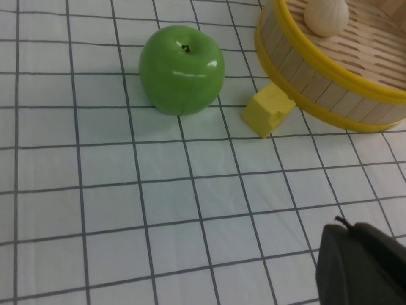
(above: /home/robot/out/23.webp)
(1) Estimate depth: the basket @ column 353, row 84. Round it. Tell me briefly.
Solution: About 37 cm from the camera.
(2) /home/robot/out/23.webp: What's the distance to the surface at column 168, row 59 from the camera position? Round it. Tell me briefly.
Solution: Depth: 32 cm.
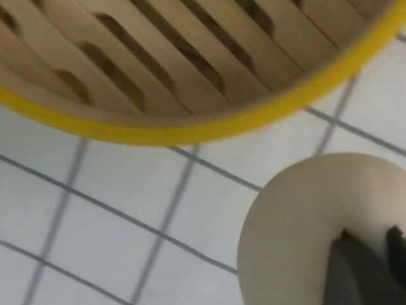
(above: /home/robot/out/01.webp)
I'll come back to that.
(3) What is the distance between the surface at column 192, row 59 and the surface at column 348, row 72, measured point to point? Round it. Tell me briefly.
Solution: It's about 7 cm.
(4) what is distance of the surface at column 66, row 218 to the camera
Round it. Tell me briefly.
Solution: I'd say 28 cm.
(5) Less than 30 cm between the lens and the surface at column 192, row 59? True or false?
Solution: true
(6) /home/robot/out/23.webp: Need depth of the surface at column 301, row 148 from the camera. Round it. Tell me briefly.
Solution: Estimated at 40 cm.
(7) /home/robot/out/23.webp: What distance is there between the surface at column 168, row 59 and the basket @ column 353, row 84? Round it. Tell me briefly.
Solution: roughly 18 cm
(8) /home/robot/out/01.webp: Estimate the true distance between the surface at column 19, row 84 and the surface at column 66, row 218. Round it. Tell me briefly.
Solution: It comes to 9 cm.
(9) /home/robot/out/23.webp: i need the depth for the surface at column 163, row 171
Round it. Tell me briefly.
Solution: The depth is 34 cm.
